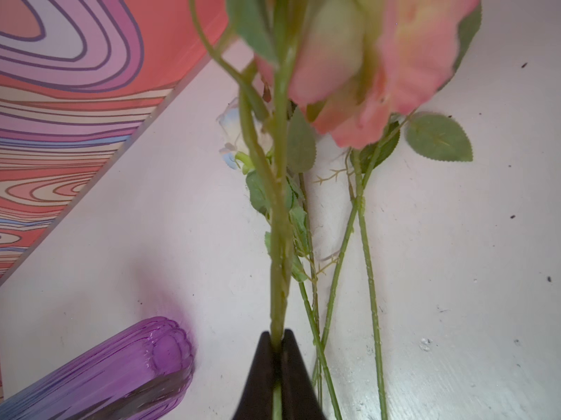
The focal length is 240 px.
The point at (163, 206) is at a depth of 34.2 cm.
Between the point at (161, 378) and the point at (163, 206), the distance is 20.3 cm.
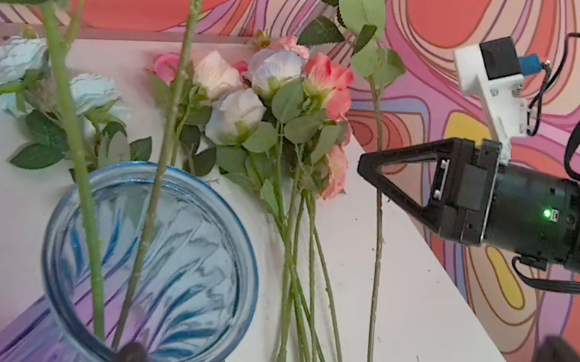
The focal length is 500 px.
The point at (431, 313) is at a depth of 70.4 cm.
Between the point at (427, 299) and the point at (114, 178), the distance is 55.3 cm.
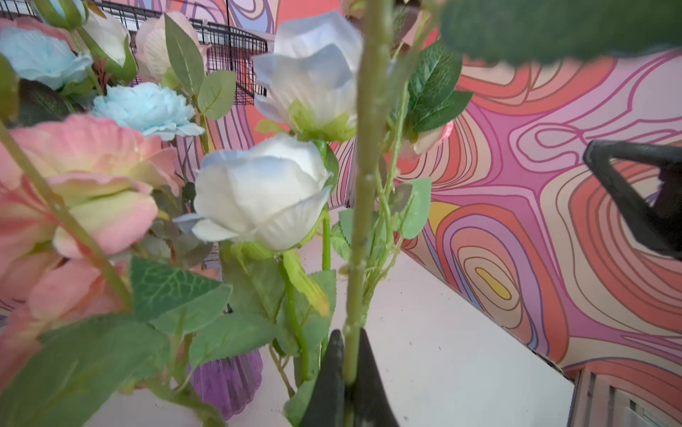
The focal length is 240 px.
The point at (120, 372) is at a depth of 9.2 cm.
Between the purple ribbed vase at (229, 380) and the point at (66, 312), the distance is 28.4 cm.
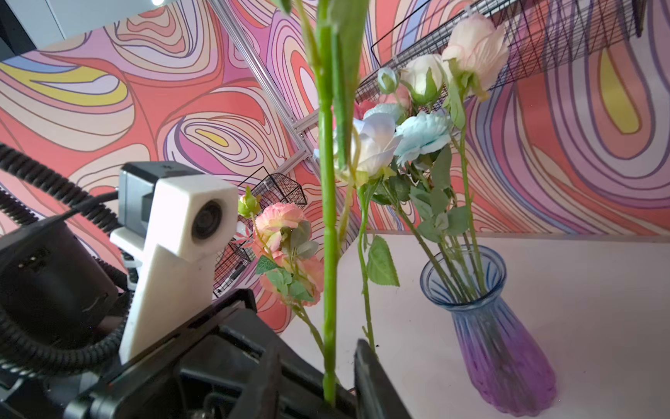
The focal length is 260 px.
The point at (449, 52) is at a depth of 31.2 cm.
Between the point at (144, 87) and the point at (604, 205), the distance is 108.8 cm.
